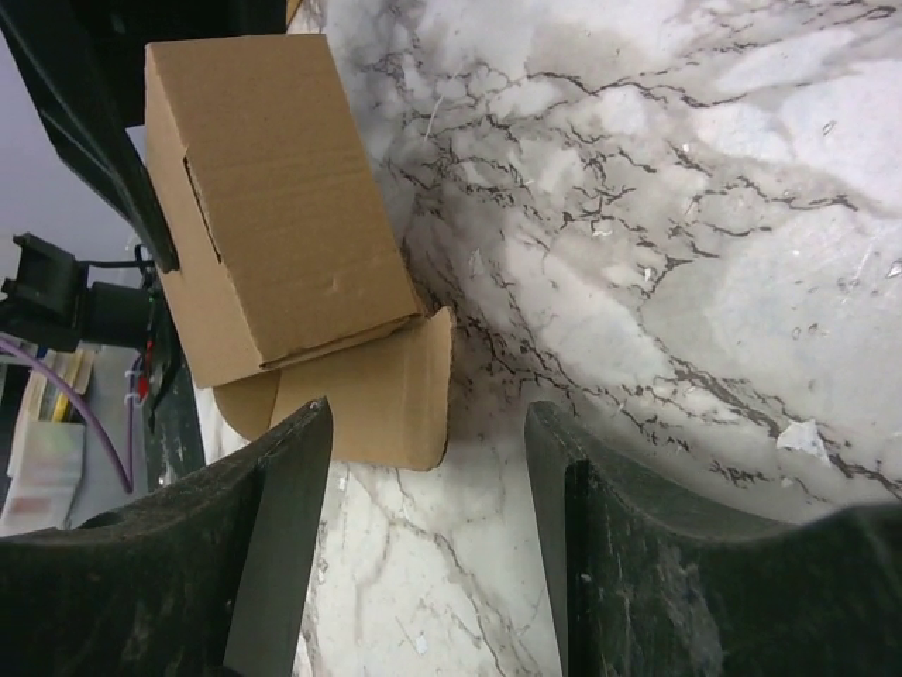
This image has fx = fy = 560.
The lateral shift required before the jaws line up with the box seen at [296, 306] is 37 mm to the left.
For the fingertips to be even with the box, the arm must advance 26 mm.
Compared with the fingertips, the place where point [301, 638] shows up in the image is lower.
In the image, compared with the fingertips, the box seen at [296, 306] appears higher.
